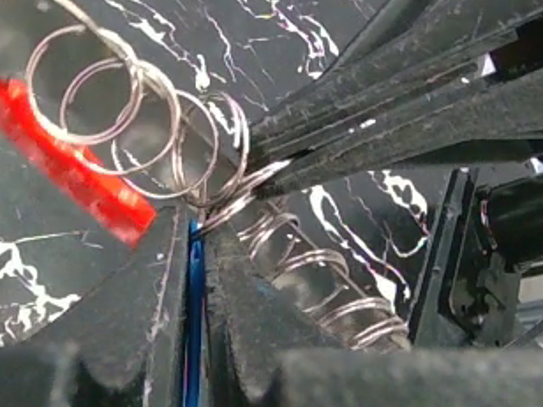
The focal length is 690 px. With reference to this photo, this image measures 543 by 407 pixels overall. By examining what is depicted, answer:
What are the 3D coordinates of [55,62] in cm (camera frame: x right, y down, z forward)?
(-4.3, -2.8, 13.4)

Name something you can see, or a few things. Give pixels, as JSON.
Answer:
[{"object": "keyring", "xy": [55, 159]}]

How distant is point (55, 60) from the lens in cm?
13.4

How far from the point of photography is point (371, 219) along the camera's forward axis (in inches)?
17.96

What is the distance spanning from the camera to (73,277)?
301 mm

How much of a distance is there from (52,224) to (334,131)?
0.665 feet

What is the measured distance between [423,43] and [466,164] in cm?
5.2

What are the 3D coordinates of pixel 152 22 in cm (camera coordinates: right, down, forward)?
(-6.6, -10.1, 37.4)

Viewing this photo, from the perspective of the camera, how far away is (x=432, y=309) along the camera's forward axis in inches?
18.54

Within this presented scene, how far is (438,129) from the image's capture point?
127 mm

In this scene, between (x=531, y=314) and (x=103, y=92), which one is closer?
(x=103, y=92)

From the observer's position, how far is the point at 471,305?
1.612ft

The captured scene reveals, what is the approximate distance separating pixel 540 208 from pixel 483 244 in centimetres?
4.8

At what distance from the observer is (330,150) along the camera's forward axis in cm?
13.2

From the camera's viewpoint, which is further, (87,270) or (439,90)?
(87,270)

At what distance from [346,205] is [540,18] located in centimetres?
31.4

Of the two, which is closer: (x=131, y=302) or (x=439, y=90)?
(x=131, y=302)

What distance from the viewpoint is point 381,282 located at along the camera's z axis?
0.44 m
